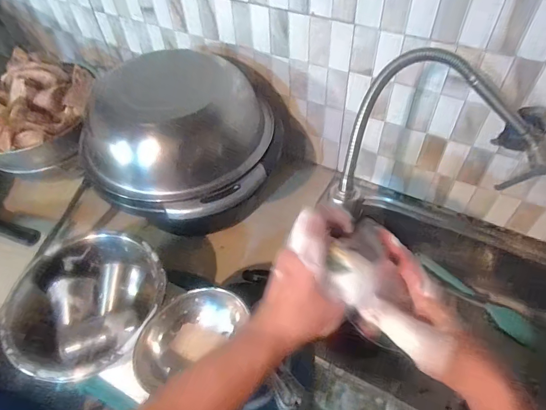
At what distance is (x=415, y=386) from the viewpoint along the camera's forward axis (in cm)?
63.7

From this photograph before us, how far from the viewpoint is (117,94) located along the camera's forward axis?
611mm

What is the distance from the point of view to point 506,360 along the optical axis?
26.67 inches

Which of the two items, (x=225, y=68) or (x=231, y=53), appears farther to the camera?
(x=231, y=53)

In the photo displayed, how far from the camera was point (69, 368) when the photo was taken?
0.49 metres

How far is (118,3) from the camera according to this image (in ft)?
2.59

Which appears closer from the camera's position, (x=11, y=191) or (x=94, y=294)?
(x=94, y=294)

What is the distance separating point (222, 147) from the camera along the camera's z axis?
63.7cm

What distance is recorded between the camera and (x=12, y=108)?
0.69 m

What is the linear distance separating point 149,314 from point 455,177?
0.57 meters

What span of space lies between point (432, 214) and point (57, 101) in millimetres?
759

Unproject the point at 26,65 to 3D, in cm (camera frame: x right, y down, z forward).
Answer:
(-49.8, -27.8, 78.3)

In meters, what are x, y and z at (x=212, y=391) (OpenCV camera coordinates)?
(-0.053, 0.164, 0.312)

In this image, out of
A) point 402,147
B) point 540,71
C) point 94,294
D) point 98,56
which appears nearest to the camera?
point 540,71

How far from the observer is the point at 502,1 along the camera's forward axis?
46.9 cm

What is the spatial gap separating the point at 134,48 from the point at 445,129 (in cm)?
67.4

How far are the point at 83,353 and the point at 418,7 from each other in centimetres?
66.2

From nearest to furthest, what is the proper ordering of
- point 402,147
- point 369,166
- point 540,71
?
point 540,71 → point 402,147 → point 369,166

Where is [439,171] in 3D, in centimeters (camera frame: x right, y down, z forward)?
(30.4, -5.9, 67.5)

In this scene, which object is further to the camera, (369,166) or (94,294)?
(369,166)

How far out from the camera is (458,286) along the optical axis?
29.61 inches

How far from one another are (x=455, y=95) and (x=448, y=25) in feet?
0.34

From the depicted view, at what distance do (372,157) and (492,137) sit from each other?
21.2 centimetres
